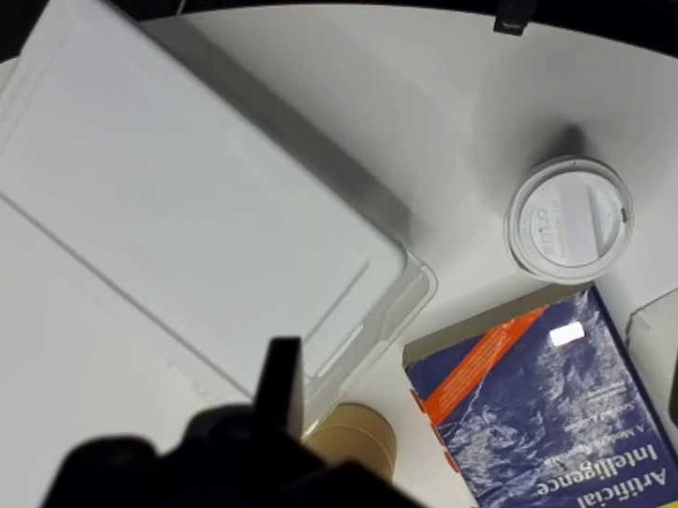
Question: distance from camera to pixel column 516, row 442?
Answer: 25.3 inches

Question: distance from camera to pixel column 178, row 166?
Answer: 20.8 inches

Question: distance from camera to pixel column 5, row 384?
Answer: 29.7 inches

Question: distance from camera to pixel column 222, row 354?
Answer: 22.1 inches

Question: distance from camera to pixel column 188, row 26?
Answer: 24.9 inches

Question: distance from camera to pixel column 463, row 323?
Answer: 25.8 inches

